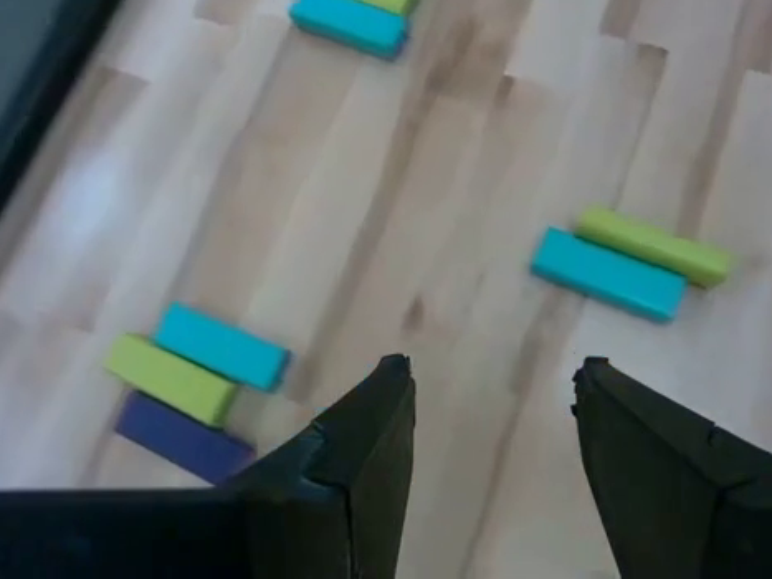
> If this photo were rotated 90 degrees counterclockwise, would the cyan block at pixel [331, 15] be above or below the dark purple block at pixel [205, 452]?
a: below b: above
b: above
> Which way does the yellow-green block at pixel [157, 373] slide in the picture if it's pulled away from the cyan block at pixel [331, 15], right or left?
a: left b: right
a: left
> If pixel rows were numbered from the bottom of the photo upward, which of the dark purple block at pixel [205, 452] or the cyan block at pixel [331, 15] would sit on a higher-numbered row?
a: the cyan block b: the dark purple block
a: the cyan block
